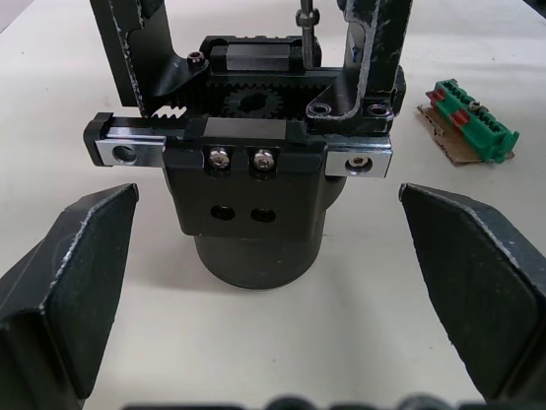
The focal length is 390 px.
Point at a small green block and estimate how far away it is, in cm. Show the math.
Location: (472, 119)
Opposite edges: (431, 90), (509, 154)
Apparent span = sqrt((509 - 431)**2 + (154 - 90)**2) = 101 px
Physical span ~ 4.8 cm
Distance = focal length * physical span / apparent span = 390 * 4.8 / 101 = 18.5 cm
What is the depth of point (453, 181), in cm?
16.4
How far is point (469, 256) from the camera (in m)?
0.073
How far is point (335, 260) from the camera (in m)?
0.138
